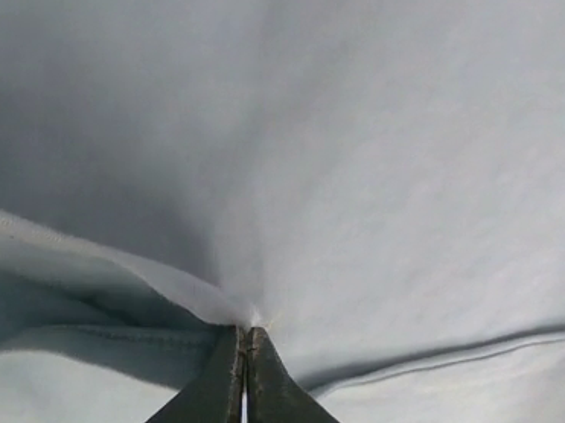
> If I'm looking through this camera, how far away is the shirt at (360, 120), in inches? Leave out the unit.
8.1
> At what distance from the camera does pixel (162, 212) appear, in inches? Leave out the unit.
7.4
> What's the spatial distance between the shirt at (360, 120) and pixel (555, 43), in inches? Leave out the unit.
3.2
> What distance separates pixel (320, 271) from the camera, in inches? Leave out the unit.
8.9
